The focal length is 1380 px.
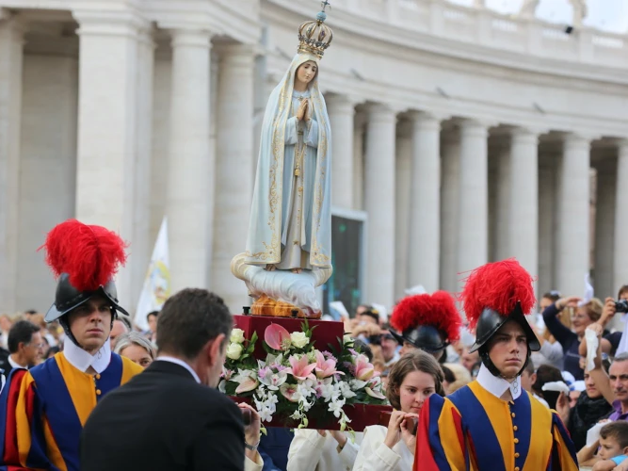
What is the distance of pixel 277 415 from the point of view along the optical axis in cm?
1263

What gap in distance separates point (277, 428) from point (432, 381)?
2382 mm

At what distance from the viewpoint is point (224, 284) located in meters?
49.9

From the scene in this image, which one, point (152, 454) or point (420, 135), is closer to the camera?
point (152, 454)

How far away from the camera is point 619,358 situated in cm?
1507

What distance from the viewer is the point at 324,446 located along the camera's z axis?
13313mm

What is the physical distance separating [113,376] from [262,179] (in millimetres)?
4249

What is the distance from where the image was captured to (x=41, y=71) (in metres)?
49.1

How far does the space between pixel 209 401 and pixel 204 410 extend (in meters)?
0.06

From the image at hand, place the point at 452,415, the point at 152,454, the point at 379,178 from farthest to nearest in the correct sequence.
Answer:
the point at 379,178
the point at 452,415
the point at 152,454

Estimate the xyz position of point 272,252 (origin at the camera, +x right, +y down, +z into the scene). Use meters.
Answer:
(-0.42, 0.18, 14.06)

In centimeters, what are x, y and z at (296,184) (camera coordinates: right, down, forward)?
(-19, -53, 1423)

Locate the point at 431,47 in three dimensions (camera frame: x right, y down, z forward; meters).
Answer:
(5.86, -9.36, 68.54)

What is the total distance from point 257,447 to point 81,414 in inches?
132

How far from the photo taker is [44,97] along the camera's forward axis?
48751mm

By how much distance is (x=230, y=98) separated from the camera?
49513 mm

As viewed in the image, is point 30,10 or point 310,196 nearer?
point 310,196

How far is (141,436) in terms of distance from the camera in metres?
7.64

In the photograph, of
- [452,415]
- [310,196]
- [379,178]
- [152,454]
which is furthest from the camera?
[379,178]

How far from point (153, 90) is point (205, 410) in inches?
1662

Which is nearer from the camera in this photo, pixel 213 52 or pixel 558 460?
pixel 558 460

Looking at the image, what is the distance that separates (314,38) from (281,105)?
2.56ft

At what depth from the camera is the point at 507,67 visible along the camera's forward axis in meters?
73.3
